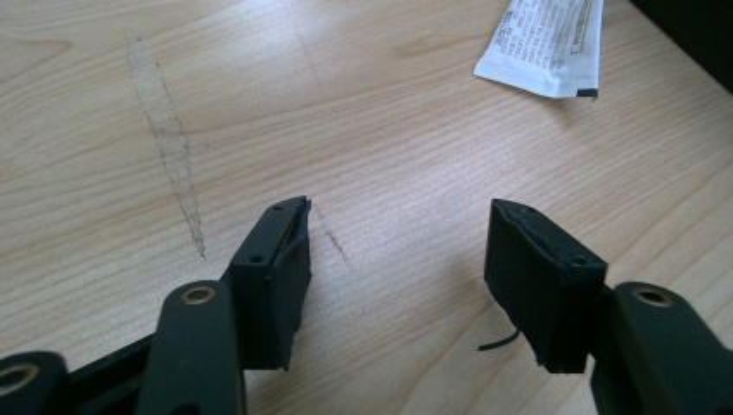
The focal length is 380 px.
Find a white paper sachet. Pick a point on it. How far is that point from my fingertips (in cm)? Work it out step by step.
Where the fingertips would meet: at (398, 232), depth: about 11.4 cm
White paper sachet: at (540, 57), depth: about 14.6 cm
Ahead = object depth - fingertip depth = 14.6 - 11.4 = 3.2 cm
Right of the fingertips: about 5.8 cm
Down from the fingertips: about -6.6 cm
Distance = sqrt(ahead^2 + right^2 + down^2) = sqrt(3.2^2 + 5.8^2 + (-6.6)^2) = 9.4 cm
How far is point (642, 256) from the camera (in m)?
0.122
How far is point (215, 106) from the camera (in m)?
0.131
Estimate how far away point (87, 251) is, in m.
0.108
